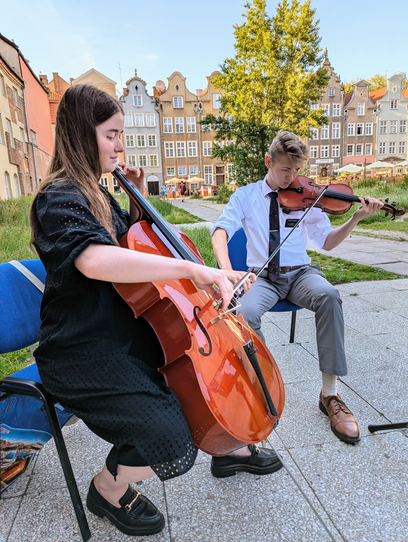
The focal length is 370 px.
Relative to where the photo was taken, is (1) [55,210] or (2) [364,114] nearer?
(1) [55,210]

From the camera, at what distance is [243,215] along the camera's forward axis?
267cm

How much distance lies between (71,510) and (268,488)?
86cm

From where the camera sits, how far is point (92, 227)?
1.14 metres

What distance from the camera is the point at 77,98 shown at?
129 cm

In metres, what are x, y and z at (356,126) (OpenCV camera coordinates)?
(16.44, -15.52, 39.38)

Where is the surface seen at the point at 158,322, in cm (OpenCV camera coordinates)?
(-17, 19, 136)

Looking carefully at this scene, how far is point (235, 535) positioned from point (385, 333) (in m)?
2.34

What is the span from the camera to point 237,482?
1.70 m

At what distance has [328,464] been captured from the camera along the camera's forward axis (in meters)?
1.75

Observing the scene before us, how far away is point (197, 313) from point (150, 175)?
3746cm

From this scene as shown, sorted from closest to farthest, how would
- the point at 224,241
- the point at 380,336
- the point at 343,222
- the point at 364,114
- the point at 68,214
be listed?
the point at 68,214, the point at 224,241, the point at 380,336, the point at 343,222, the point at 364,114

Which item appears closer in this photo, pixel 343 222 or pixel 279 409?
pixel 279 409

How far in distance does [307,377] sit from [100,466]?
1.46 m

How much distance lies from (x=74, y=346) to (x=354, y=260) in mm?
5736

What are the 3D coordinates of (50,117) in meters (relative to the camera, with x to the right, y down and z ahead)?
(-12.77, -12.78, 30.52)

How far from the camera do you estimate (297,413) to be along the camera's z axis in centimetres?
217

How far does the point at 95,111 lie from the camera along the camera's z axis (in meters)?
1.29

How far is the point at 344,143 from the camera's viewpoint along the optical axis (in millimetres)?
39125

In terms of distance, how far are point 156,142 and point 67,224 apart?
38825mm

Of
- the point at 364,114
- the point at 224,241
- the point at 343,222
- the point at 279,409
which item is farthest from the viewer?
the point at 364,114

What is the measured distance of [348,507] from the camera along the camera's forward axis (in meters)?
1.50

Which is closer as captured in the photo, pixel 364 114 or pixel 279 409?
pixel 279 409
